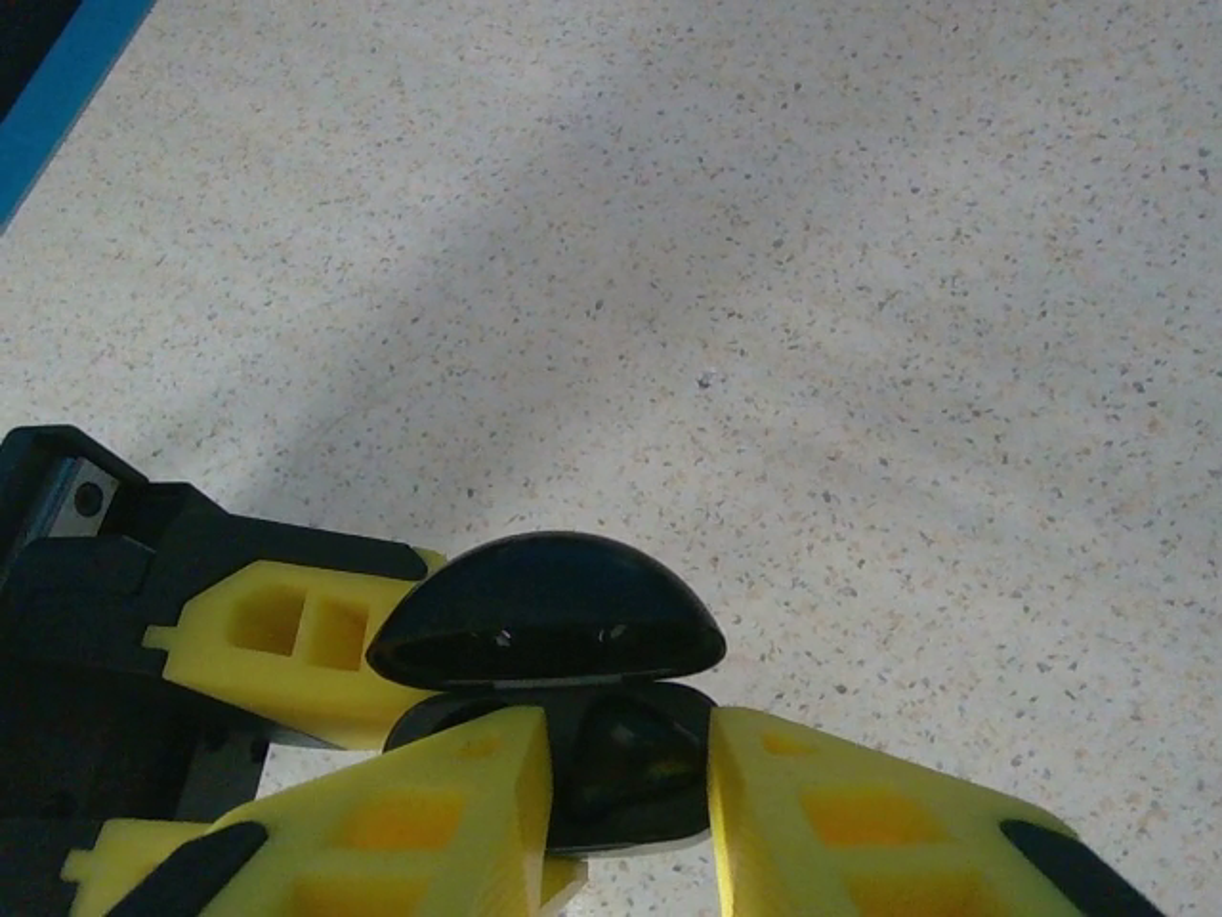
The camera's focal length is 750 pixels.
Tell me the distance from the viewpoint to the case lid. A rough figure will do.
The depth of the case lid is 92 mm.
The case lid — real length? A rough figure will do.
In real life, the case lid is about 40 mm long.
